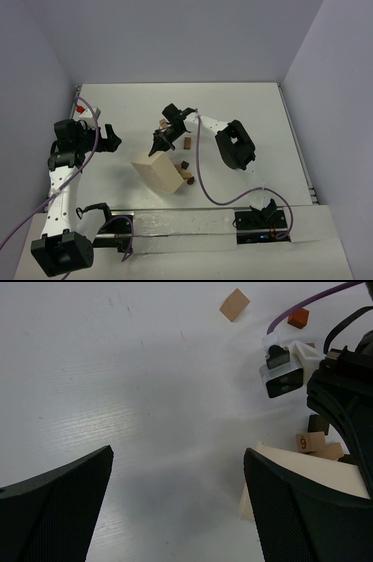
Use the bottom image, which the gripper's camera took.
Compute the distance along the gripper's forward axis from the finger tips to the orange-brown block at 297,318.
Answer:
Around 311 mm forward.
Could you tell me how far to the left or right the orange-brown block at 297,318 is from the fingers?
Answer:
Roughly 196 mm to the right for the orange-brown block at 297,318.
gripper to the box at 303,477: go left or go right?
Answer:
I'm going with right.
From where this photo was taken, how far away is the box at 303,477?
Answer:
I'd estimate 93 mm.
